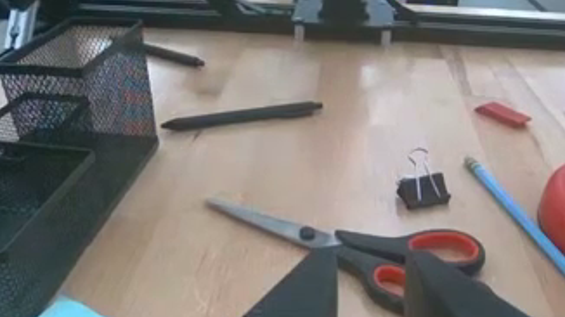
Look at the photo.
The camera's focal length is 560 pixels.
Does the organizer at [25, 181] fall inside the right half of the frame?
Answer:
no
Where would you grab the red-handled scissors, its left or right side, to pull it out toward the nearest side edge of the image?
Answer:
right
